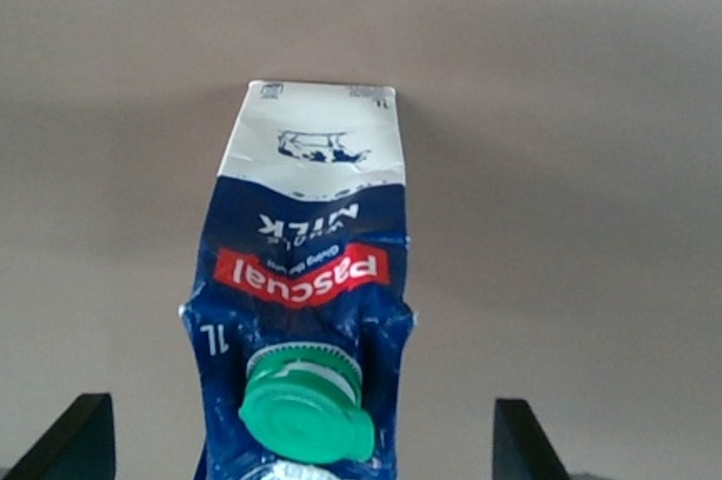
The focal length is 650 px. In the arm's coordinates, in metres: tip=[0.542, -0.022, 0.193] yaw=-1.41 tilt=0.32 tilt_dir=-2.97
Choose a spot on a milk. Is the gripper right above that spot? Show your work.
Milk: pixel (300, 310)
Where the gripper would land: (310, 414)
Offset right in the picture: about -0.003 m
Offset up in the picture: about 0.017 m
Picture right, in the arm's axes = (cos(yaw), sin(yaw)) = (cos(-1.41), sin(-1.41)) = (0.160, -0.987)
Picture up, in the arm's axes = (-sin(yaw), cos(yaw)) = (0.987, 0.160)
Move = offset right * picture right + offset up * picture up = -0.003 * (0.160, -0.987) + 0.017 * (0.987, 0.160) = (0.016, 0.006) m
New position = tip + move = (0.542, -0.022) + (0.016, 0.006) = (0.558, -0.016) m
Distance to move = sqrt(0.016^2 + 0.006^2) = 0.017 m
Lined up (within 0.02 m)? 0.017 < 0.02, so yes
